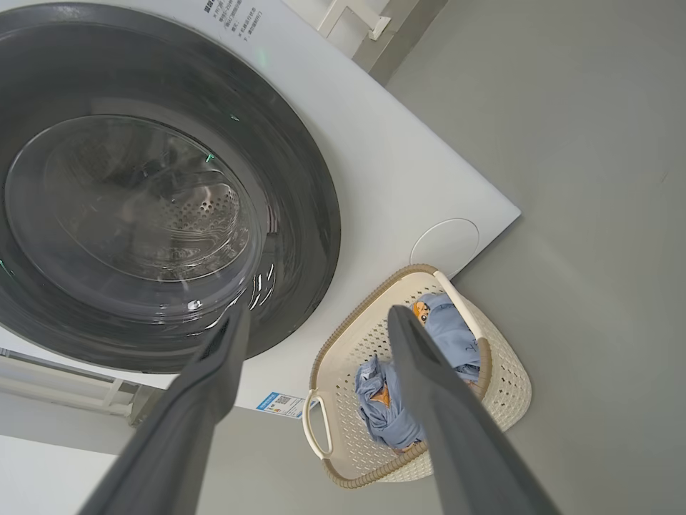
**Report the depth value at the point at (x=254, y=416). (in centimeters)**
Roughly 91 centimeters.

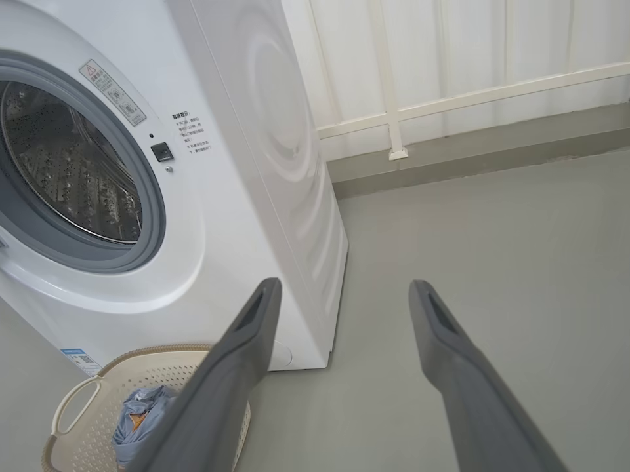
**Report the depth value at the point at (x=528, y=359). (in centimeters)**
Roughly 50 centimeters.

